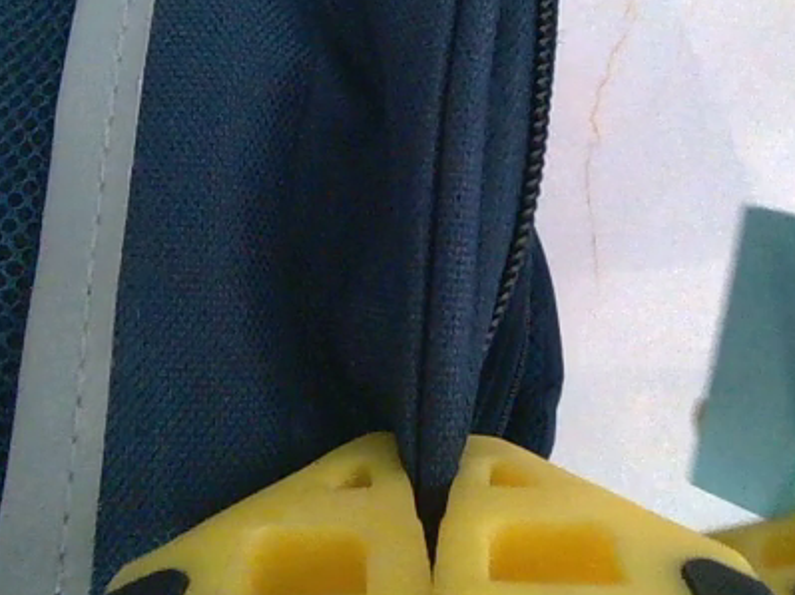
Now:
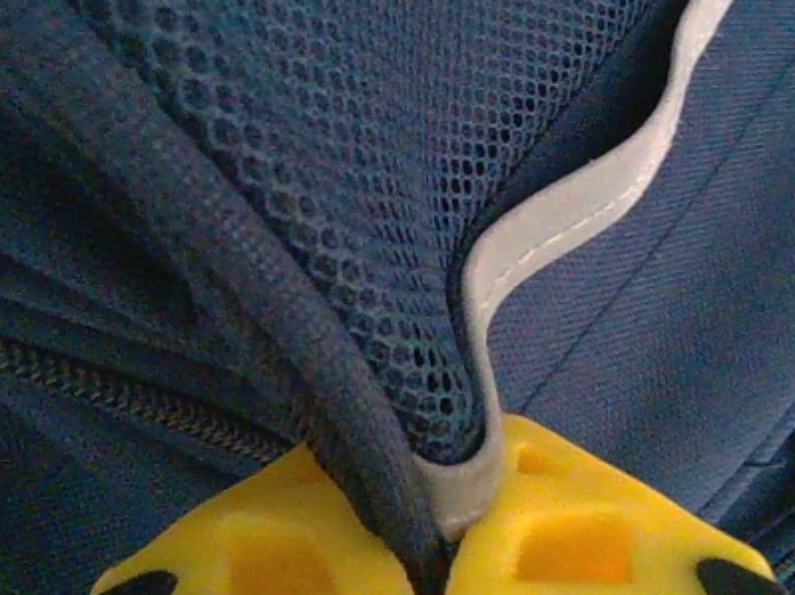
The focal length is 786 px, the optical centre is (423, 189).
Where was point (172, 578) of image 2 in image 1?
on the gripper
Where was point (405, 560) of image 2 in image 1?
on the gripper
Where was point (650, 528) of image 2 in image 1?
on the gripper
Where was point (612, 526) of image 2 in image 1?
on the gripper
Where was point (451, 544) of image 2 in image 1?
on the gripper
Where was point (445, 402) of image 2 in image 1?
moved
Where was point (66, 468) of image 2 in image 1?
out of view
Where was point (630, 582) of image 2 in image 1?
on the gripper
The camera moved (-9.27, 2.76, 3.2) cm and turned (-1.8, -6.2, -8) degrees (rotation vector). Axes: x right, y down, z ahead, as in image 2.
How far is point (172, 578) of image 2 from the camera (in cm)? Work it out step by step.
Same point in image 1: it moves with the camera, so can't triangulate
Estimated depth ~ 6.2 cm
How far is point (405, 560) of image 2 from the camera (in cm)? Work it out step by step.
Same point in image 1: it moves with the camera, so can't triangulate
Estimated depth ~ 6.6 cm
